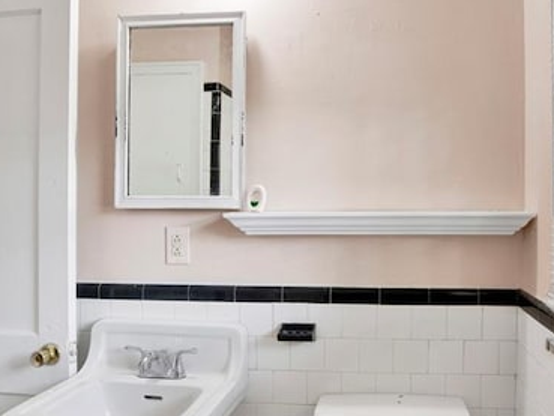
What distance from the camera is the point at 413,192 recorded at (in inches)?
56.2

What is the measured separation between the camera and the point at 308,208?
4.94ft

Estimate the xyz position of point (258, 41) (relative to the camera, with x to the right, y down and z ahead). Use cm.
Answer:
(-5, -55, 156)

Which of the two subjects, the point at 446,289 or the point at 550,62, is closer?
the point at 550,62

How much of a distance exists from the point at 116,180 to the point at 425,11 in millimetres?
1159

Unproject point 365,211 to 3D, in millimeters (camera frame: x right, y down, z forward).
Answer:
(288, 10, 1446)

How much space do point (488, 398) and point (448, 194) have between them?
0.66 m

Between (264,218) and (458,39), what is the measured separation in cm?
84

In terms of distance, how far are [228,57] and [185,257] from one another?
0.68 metres

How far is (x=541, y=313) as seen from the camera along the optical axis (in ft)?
3.71

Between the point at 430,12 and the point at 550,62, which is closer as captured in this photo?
the point at 550,62

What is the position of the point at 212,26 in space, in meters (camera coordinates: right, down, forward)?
(-0.20, -0.60, 1.57)

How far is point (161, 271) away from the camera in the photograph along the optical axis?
1.63 metres

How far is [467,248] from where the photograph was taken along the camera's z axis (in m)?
1.39

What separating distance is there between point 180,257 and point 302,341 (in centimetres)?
50

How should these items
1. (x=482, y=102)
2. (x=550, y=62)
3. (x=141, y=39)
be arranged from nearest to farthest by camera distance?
(x=550, y=62), (x=482, y=102), (x=141, y=39)

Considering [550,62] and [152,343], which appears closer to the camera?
[550,62]

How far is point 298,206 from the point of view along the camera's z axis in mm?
1512

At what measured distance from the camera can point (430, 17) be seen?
56.4 inches

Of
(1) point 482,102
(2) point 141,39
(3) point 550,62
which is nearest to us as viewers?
(3) point 550,62

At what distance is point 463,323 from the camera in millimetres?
1384

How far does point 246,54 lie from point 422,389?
4.04 feet

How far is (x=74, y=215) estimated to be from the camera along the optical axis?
1.56 meters
